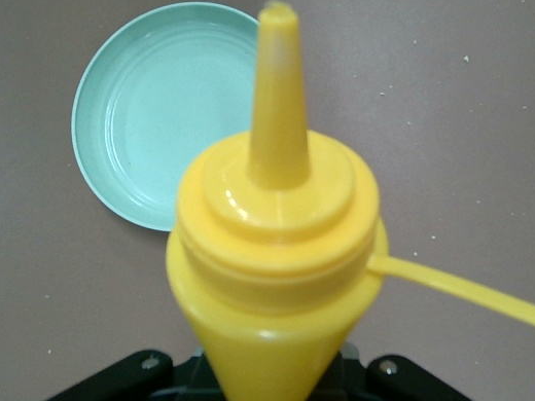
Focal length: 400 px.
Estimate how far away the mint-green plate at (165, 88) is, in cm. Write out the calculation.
Real span ≈ 19.3 cm
Edge pixels: (94, 191), (234, 9)
Span in the image = √((234 - 94)² + (191 - 9)²) = 230 px
Distance = focal length · real span / span in the image = 400 · 19.3 / 230 = 33.6 cm
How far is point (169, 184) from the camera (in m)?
0.34
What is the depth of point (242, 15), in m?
0.34
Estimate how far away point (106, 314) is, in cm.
33.5
